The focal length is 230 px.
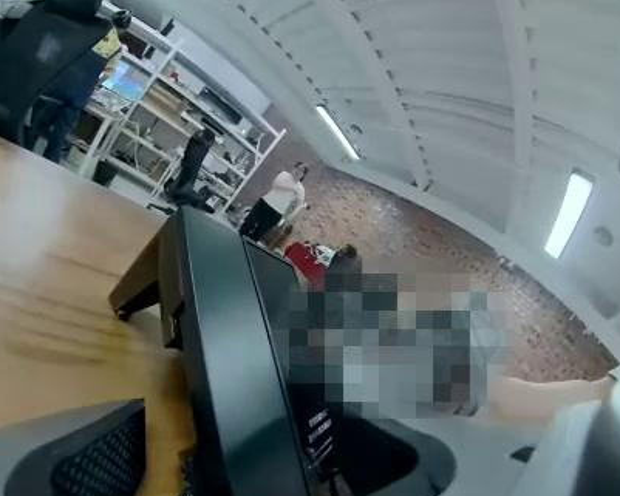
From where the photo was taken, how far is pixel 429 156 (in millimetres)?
3330

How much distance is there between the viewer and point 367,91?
2.961 m

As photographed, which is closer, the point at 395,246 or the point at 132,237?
the point at 132,237

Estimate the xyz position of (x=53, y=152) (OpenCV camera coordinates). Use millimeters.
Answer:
(-1934, -878, 1095)

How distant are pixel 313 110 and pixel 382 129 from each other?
1.366 m

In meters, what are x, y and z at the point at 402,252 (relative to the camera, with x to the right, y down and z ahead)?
(1.391, 0.052, 3.573)

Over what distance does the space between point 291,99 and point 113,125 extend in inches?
111.77

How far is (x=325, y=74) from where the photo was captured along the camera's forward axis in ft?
10.248

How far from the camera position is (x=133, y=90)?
175.0cm

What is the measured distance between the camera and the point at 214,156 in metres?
2.955

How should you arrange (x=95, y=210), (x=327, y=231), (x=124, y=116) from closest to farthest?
1. (x=95, y=210)
2. (x=124, y=116)
3. (x=327, y=231)

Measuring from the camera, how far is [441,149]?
9.739 feet

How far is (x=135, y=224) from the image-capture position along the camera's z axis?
0.246m

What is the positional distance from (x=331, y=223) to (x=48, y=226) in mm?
4412

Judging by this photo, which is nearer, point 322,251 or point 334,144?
point 322,251

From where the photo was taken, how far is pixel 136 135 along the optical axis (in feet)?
7.556

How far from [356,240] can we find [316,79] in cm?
262.8

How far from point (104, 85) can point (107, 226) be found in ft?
9.398

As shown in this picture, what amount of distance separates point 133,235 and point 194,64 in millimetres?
3470

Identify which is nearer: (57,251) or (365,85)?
(57,251)

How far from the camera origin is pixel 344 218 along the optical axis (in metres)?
4.386

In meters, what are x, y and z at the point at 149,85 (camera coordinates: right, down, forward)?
(-1.794, -2.100, 2.153)

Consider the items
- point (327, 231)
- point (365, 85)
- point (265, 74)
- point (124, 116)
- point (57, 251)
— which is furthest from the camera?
point (327, 231)
